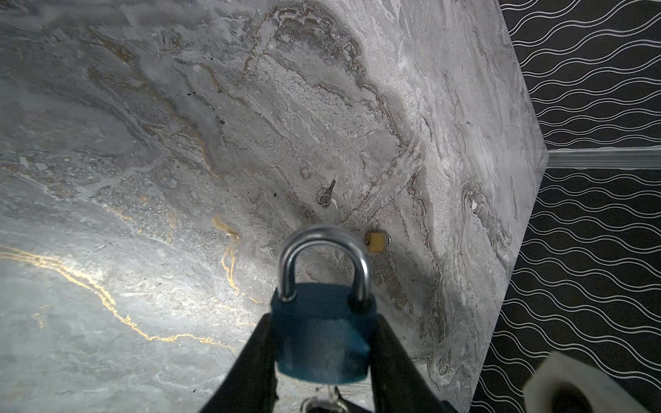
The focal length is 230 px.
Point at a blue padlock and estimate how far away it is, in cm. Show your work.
Position in the image: (322, 316)
Endpoints: (324, 225), (324, 383)
Apparent span = 383 - 225 = 158 px
True span ≈ 5.2 cm
Distance from the camera = focal length · true span / apparent span = 230 · 5.2 / 158 = 7.6 cm
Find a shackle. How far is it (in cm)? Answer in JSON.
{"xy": [331, 235], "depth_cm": 7.3}
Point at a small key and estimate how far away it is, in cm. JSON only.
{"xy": [324, 197], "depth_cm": 25.6}
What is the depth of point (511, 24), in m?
0.475
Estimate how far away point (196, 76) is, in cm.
18.2
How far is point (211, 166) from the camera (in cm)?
19.5
